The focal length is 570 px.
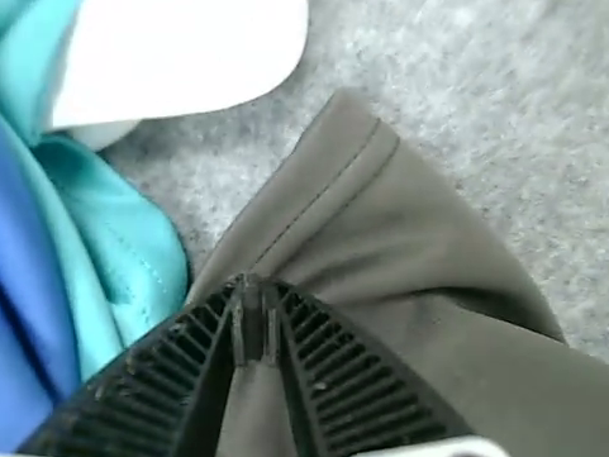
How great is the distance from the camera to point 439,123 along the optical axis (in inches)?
5.54

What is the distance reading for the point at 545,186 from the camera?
14.7cm

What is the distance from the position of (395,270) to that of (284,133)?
0.04 meters

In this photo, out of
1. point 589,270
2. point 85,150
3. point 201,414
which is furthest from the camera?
point 589,270

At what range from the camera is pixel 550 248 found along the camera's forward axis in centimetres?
15.2

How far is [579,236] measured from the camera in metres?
0.15

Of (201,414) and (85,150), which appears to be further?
(85,150)

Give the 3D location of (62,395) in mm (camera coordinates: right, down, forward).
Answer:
(-49, 33, 116)

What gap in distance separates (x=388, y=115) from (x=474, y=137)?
22 millimetres

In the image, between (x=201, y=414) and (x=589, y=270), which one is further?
(x=589, y=270)

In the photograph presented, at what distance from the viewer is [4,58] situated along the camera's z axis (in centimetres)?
9.9

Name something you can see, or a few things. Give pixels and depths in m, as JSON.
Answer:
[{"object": "teal cloth", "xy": [106, 227], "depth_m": 0.125}]

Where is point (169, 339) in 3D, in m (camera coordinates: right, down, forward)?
(-0.025, 0.020, 0.105)

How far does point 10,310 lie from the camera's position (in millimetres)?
105

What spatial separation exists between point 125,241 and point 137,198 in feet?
0.04

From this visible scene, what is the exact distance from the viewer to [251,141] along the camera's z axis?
13.6 centimetres

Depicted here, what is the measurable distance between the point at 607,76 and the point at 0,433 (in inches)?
6.02

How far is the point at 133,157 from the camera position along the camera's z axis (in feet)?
0.43
